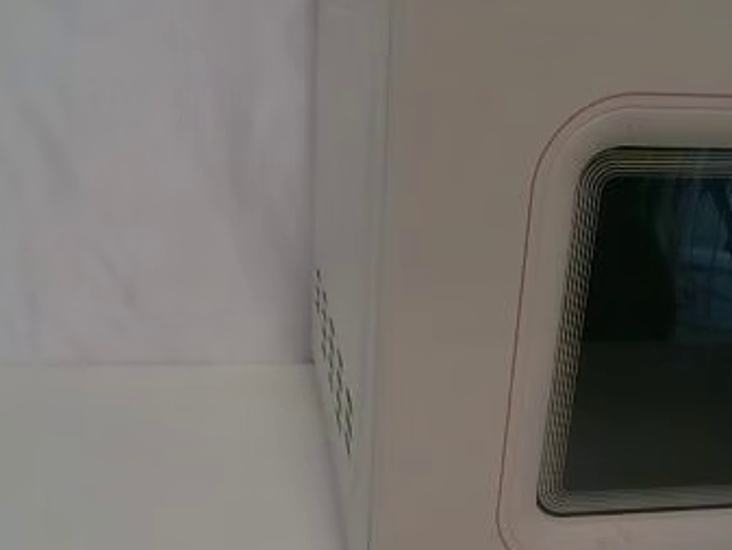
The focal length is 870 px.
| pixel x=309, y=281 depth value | 55 centimeters |
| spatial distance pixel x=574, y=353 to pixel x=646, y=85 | 8 centimeters |
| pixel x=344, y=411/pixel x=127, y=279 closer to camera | pixel x=344, y=411 |
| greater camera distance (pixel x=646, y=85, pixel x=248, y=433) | pixel x=248, y=433 |
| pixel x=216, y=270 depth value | 55 centimeters |
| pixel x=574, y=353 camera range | 26 centimeters |
